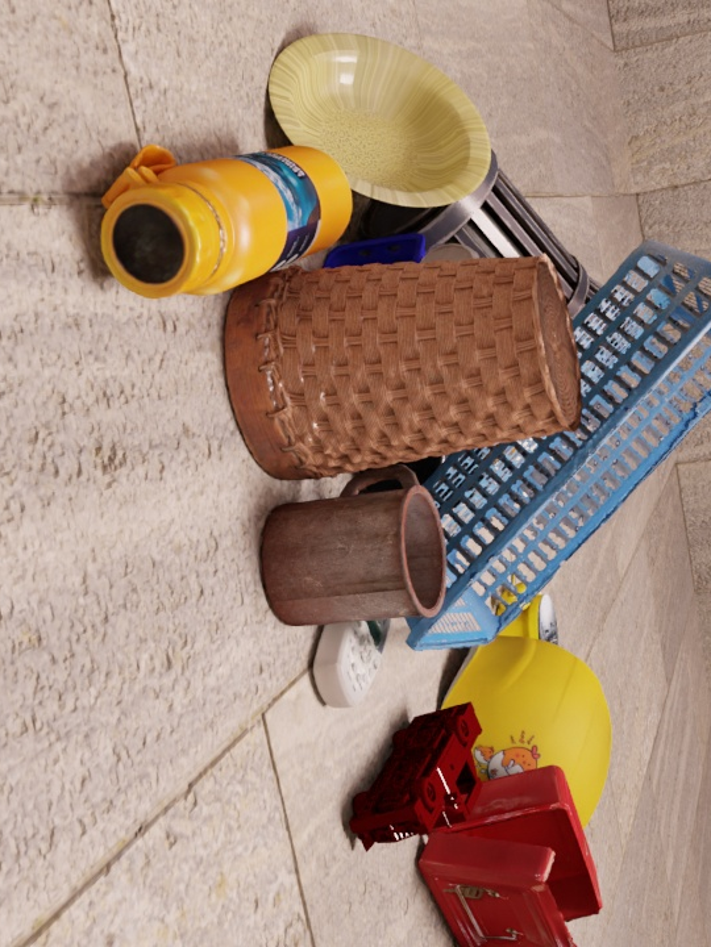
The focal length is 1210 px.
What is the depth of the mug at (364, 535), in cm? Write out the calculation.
Edges: (260, 544), (446, 544)
Actual size parallel to the image plane: about 12.9 cm
Size in the image = 446 - 260 = 186 px
Depth = focal length * actual size / size in the image = 1210 * 12.9 / 186 = 83.9 cm
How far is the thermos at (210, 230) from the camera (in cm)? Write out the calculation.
Edges: (101, 220), (348, 223)
Actual size parallel to the image plane: about 15.4 cm
Size in the image = sqrt((348 - 101)^2 + (223 - 220)^2) = 247 px
Depth = focal length * actual size / size in the image = 1210 * 15.4 / 247 = 75.4 cm
